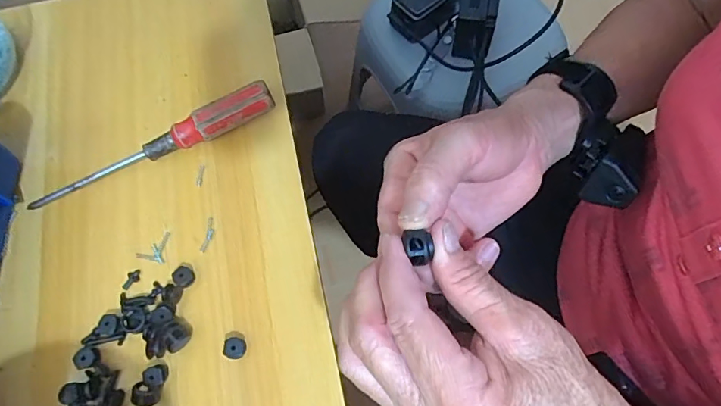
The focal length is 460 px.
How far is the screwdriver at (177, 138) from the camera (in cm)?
34.9
